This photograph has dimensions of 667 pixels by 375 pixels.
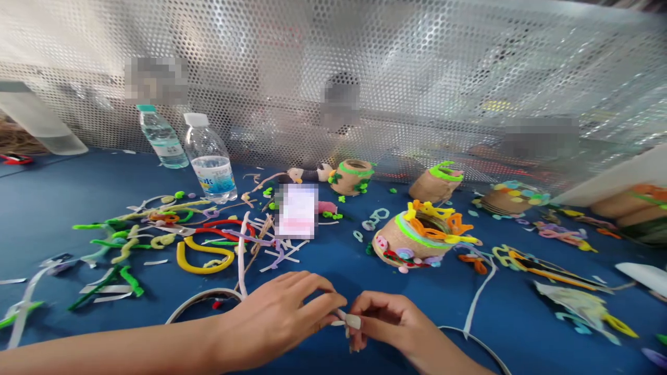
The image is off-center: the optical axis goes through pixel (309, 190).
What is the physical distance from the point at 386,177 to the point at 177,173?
0.688 m

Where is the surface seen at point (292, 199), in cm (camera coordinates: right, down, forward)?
(-4.0, 2.8, 39.0)

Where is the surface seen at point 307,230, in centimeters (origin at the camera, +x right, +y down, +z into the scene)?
(-0.4, 10.9, 34.2)

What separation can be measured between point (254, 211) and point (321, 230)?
16.2 cm

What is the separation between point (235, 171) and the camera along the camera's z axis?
0.525 meters

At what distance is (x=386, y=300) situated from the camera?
19.0cm

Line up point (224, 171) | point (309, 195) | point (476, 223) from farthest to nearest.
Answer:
point (476, 223)
point (309, 195)
point (224, 171)

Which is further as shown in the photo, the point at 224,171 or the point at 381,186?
the point at 381,186

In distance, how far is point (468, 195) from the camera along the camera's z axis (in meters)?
0.582

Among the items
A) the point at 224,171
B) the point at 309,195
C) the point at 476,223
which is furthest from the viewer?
the point at 476,223

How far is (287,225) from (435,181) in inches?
16.36

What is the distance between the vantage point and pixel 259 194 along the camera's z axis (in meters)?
0.437

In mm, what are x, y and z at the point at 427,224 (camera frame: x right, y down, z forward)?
(205, 78, 288)

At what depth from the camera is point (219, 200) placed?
0.417 metres

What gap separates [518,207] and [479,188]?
8.35 inches

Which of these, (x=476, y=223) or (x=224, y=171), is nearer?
(x=224, y=171)

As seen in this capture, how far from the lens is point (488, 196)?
1.608 ft

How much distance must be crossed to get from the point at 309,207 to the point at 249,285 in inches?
8.15

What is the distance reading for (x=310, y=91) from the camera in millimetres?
7272

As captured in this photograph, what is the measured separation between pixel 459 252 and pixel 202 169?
1.828ft

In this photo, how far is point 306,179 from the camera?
0.518m

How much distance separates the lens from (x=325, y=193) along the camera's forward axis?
48.0cm

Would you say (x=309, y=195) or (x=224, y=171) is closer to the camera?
(x=224, y=171)
